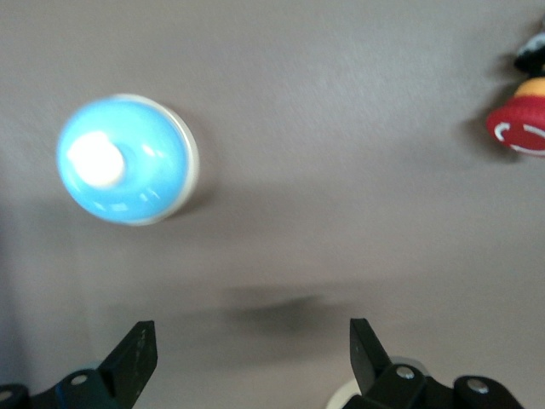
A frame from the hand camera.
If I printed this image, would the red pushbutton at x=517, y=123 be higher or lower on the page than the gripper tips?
higher

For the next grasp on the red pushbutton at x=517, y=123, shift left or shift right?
right

